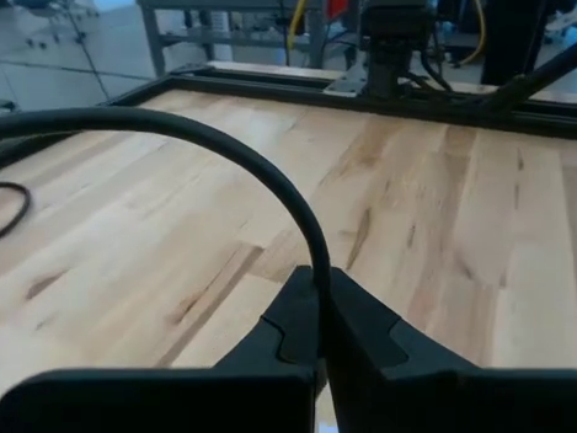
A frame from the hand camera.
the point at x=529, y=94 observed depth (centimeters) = 46
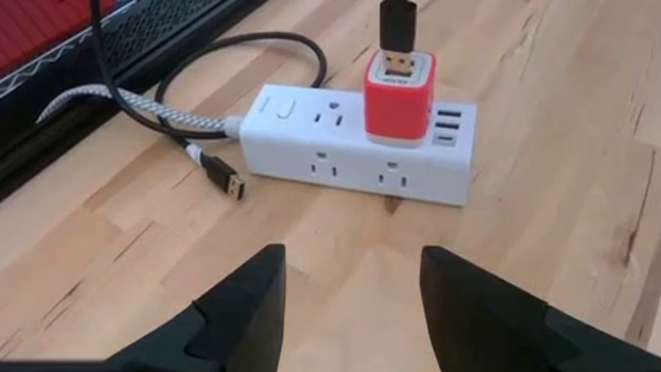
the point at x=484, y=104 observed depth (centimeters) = 32
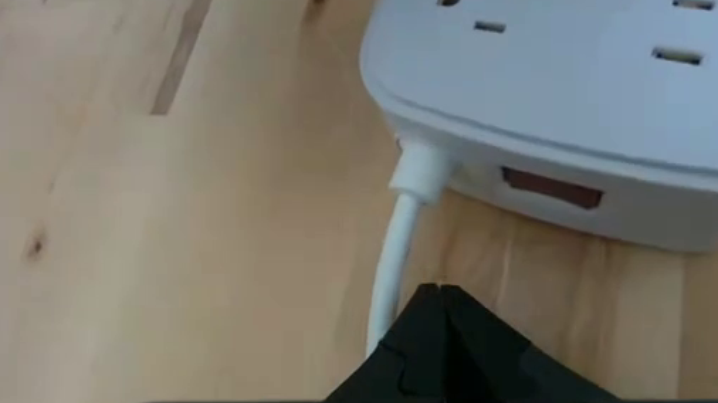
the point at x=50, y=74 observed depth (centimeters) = 22
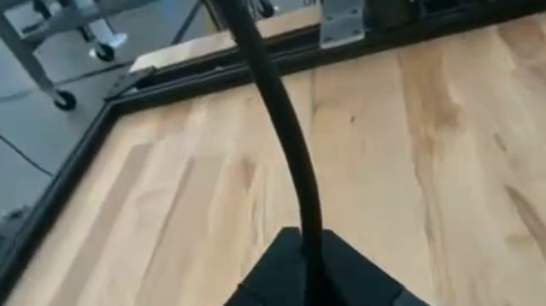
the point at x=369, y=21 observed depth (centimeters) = 51
